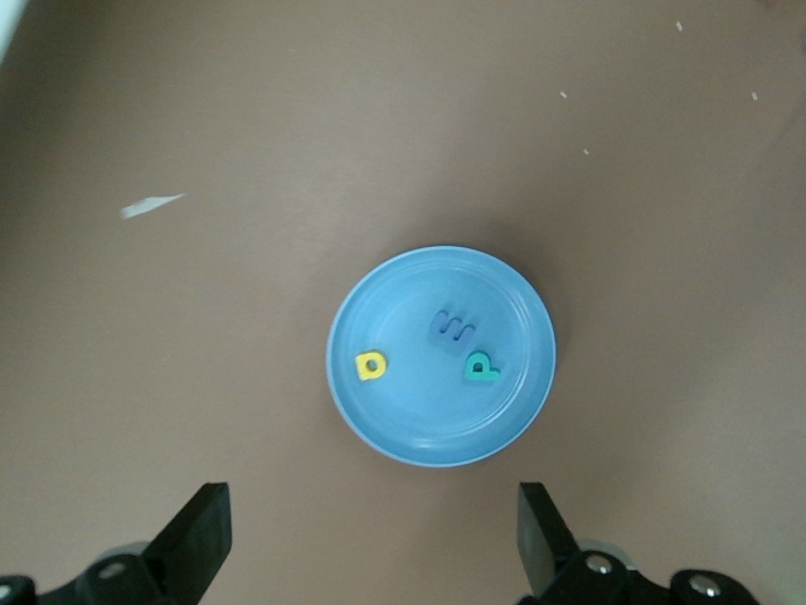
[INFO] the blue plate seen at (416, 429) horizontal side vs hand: Right.
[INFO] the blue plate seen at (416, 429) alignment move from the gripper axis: Right: 0.7 inches, down: 2.9 inches.
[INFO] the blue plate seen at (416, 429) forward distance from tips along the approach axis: 10.9 inches.
